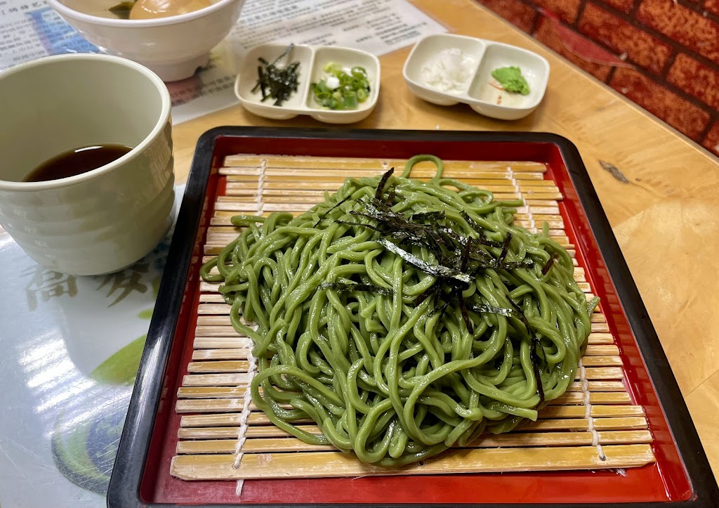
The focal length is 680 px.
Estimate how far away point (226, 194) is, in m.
0.39
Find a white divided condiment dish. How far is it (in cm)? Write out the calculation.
Position in the image: (305, 79)
Opposite edges: (234, 83), (378, 81)
Size in the image = √((378 - 234)² + (83 - 81)²) = 144 px
Physical size ≈ 10.0 cm
Distance = focal length × physical size / size in the image = 680 × 10.0 / 144 = 47.2 cm
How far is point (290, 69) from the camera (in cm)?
48.1
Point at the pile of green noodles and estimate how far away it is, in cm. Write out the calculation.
Position in the image: (396, 334)
Opposite edges: (203, 277), (586, 337)
Size in the image = √((586 - 203)² + (337 - 277)²) = 388 px
Physical size ≈ 17.7 cm
Distance = focal length × physical size / size in the image = 680 × 17.7 / 388 = 31.0 cm
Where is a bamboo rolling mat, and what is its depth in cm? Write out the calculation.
Position in the image: (281, 454)
Opposite edges: (199, 324), (641, 407)
Size in the image = √((641 - 199)² + (407 - 324)²) = 450 px
Physical size ≈ 20.5 cm
Distance = focal length × physical size / size in the image = 680 × 20.5 / 450 = 31.0 cm
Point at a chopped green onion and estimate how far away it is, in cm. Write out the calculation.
Position in the image: (345, 88)
Opposite edges: (312, 92), (368, 83)
Size in the image = √((368 - 312)² + (92 - 83)²) = 57 px
Physical size ≈ 3.9 cm
Distance = focal length × physical size / size in the image = 680 × 3.9 / 57 = 46.5 cm
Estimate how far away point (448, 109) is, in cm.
48.2
